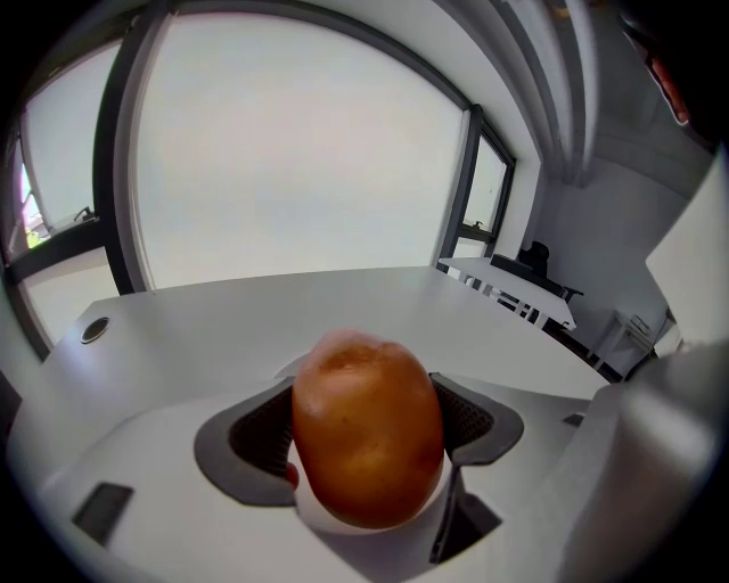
Depth-wise, of the point at <513, 197> and the point at <369, 237>, the nearer is the point at <369, 237>.
From the lens, the point at <311, 230> is about 66.9 cm away.
The picture puts the point at <360, 251> at a depth of 84.6 cm.
Between the point at <285, 177> and the point at <439, 157>, the object deeper in the scene is the point at <439, 157>.
Going straight from the point at <513, 197> to the point at <439, 157> covers 109.5 cm.
In this image, the depth of the point at <448, 285> is roughly 44.5 cm.
